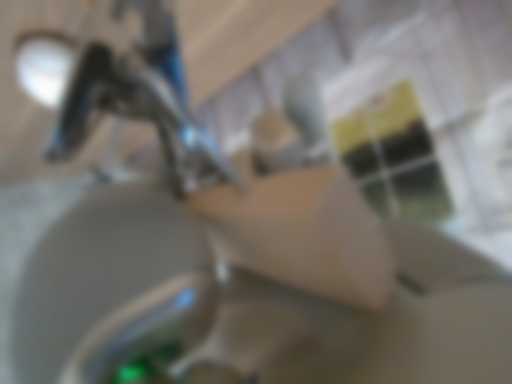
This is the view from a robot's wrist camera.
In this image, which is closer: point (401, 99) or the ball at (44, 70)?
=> The ball at (44, 70) is nearer the lens.
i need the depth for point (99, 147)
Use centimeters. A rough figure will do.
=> About 67 cm from the camera.
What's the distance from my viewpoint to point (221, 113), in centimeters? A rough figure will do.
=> Point (221, 113) sits about 63 cm away.
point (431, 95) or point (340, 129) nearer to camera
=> Point (431, 95) is closer to the camera.
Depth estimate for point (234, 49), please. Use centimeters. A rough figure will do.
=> It's about 46 cm away.
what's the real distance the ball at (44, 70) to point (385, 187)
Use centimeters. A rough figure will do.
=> Roughly 50 cm.
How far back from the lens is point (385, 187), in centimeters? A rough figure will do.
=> 42 cm or so.
